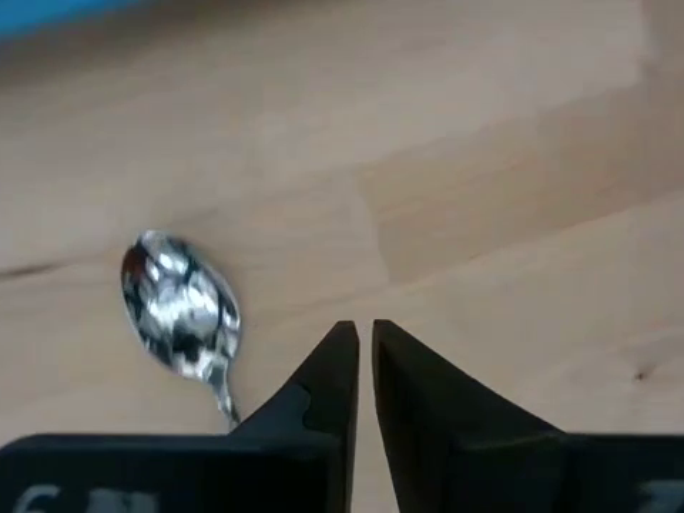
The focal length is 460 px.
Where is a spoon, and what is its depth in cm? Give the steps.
Position in the image: (177, 294)
Endpoints: (160, 360), (229, 286)
Size in pixels = sqrt((229 - 160)^2 + (360 - 286)^2) = 101 px
Physical size: about 3.4 cm
Distance from the camera = focal length * physical size / size in pixels = 460 * 3.4 / 101 = 15.5 cm
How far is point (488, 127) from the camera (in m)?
0.175
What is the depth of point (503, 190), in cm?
17.5
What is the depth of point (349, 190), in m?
0.170
